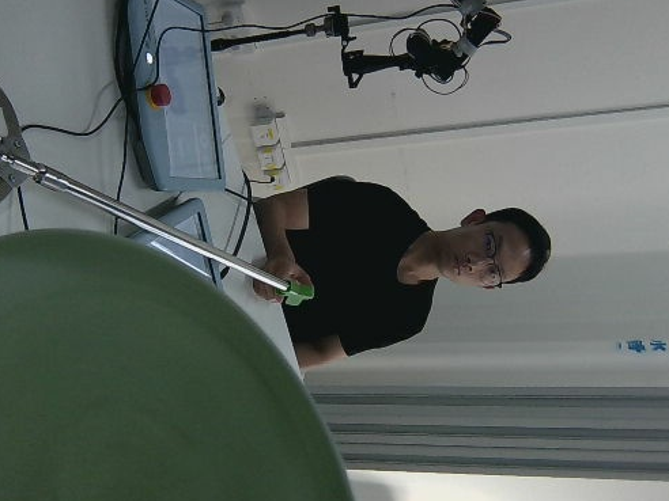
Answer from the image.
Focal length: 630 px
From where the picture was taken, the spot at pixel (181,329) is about 20 cm away.
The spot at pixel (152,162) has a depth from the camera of 83 cm.
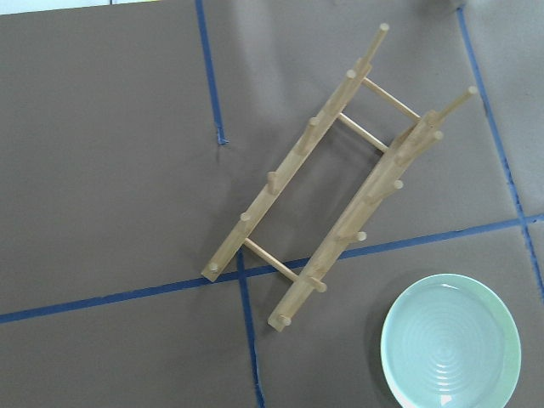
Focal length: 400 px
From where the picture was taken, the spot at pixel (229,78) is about 55 cm away.
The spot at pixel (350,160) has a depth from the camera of 54 cm.
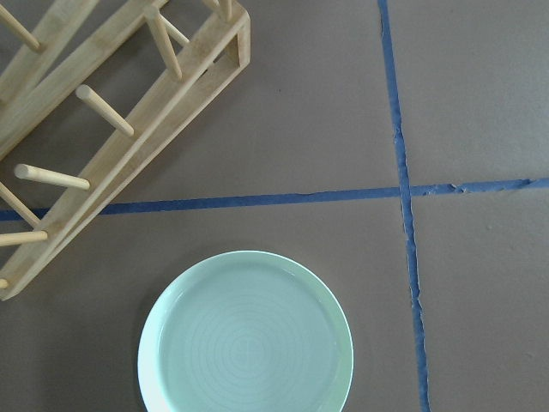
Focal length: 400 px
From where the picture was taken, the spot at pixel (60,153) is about 37 cm away.
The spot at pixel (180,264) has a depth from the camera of 37 cm.
